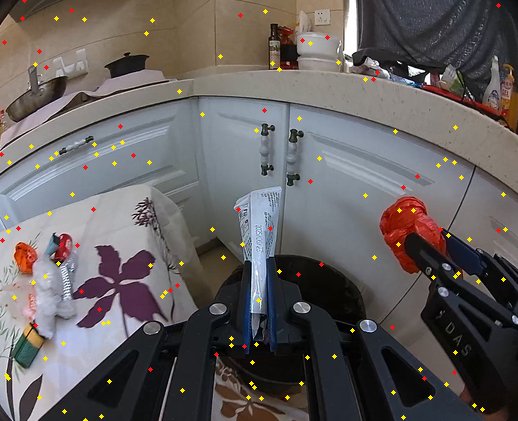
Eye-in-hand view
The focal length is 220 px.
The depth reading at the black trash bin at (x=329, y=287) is 16.2 inches.
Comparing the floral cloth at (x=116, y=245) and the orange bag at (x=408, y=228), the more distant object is the floral cloth.
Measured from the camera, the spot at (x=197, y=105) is 25.0 inches away.
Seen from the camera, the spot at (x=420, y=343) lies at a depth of 11.6 inches.
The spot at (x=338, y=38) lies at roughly 25.4 inches from the camera.
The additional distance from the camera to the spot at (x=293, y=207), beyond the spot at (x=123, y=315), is 13.4 inches.
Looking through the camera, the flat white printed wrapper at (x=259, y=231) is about 5.2 inches away.
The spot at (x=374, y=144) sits 10.9 inches from the camera.
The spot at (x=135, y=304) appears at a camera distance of 6.2 inches.
